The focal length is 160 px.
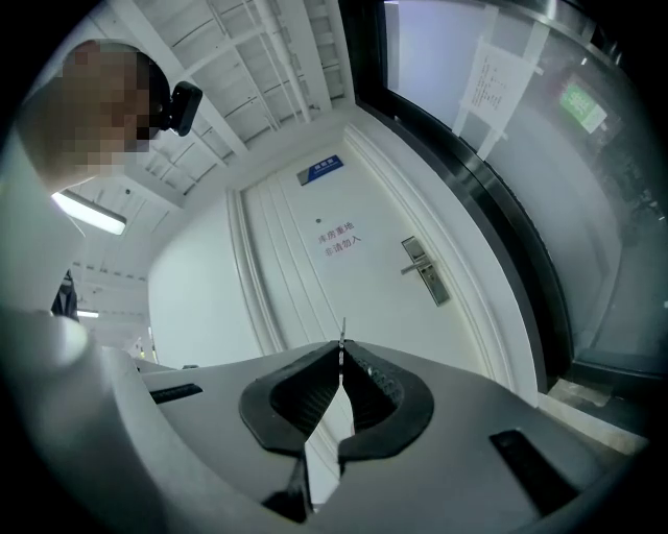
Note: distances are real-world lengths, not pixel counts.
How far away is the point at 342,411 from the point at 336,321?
40.7cm

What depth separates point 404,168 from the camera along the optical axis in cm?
73.1

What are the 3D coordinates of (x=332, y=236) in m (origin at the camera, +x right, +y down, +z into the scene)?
(-0.021, -0.142, 0.748)

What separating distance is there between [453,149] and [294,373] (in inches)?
41.40

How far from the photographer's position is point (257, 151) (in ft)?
3.342

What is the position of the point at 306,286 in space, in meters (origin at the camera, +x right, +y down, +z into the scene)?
(-0.140, 0.095, 0.711)

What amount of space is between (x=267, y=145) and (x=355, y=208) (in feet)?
3.144

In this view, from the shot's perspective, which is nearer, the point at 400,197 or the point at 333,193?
the point at 400,197

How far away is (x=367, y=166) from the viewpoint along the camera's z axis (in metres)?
0.808

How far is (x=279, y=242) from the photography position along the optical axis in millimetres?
795

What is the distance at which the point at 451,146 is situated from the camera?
1.949 feet

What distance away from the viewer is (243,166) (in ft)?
3.285

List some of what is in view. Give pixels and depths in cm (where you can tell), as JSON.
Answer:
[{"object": "lock plate", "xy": [424, 270], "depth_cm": 62.5}, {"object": "thin silver key", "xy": [341, 337]}]

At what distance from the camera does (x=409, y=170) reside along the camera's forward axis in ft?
2.368

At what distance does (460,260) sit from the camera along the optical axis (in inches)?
22.09

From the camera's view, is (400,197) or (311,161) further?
(311,161)

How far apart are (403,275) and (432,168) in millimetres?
631

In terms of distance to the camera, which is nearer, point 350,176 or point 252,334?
point 252,334
